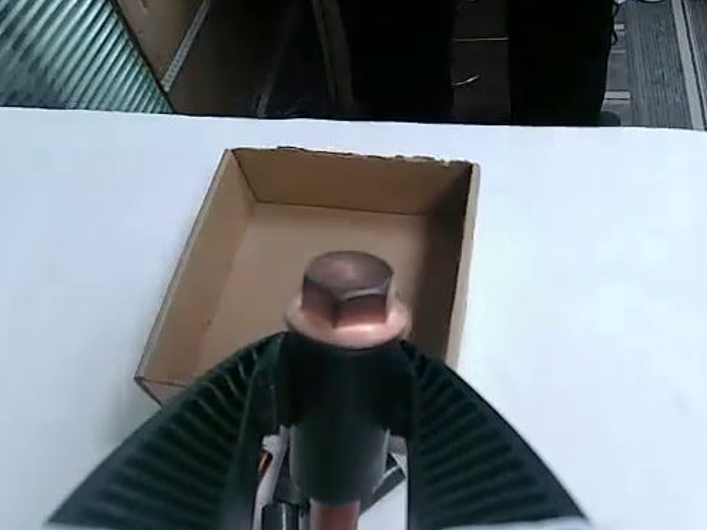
Is the black sleeve at (x=345, y=349) farther from the camera than the point at (x=674, y=379)? Write 1 for yes and 0 for no.
0
The point at (x=314, y=344) or the point at (x=684, y=500), which one's closer?
The point at (x=314, y=344).
How long would a straight line from the black sleeve at (x=345, y=349) to the point at (x=314, y=344) be?
0.2 inches.
What's the distance to the point at (x=415, y=250) from the camera position?
15.1 inches.
From where this photo was taken, how far away is the point at (x=264, y=523)?
11.9 inches.
